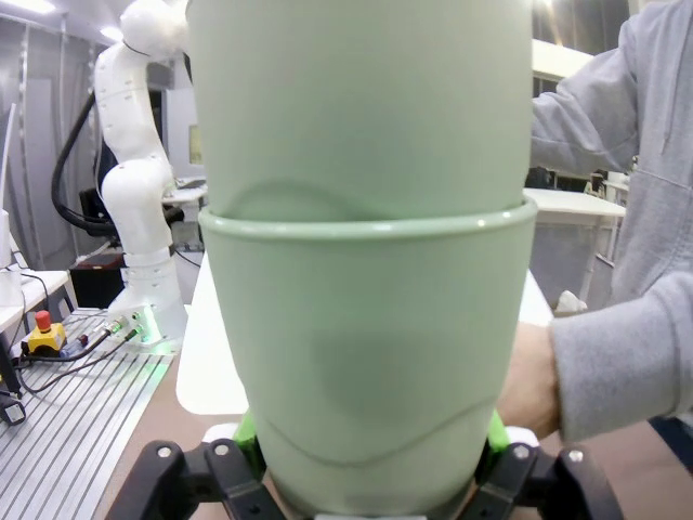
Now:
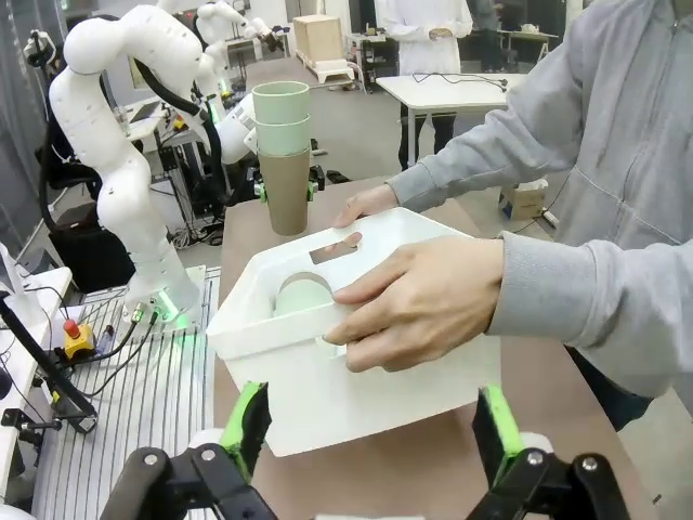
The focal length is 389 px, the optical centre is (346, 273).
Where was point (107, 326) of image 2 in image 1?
[83, 335]
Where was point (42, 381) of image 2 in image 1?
out of view
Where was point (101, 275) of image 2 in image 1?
hidden
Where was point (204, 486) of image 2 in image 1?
on the gripper
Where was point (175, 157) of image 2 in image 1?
hidden
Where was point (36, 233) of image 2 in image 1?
hidden
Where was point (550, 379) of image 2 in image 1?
[621, 439]
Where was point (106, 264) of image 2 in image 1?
hidden
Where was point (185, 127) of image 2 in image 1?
hidden
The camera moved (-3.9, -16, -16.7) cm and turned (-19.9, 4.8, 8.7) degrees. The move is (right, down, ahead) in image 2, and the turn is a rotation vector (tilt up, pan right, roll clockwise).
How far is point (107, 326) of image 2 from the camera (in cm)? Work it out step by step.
Same point in image 1: (83, 335)
Lens distortion: too large to triangulate
Depth ≈ 91.2 cm
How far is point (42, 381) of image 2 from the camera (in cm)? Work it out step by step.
Same point in image 1: out of view, so can't triangulate
Depth ≈ 75.8 cm
